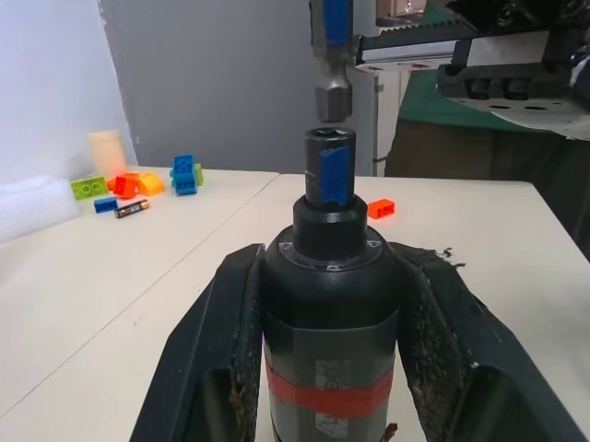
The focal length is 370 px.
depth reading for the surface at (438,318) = 0.065 m.
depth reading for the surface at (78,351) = 0.288 m.
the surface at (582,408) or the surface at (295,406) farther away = The surface at (582,408).
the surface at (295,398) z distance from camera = 0.087 m.
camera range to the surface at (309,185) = 0.077 m.
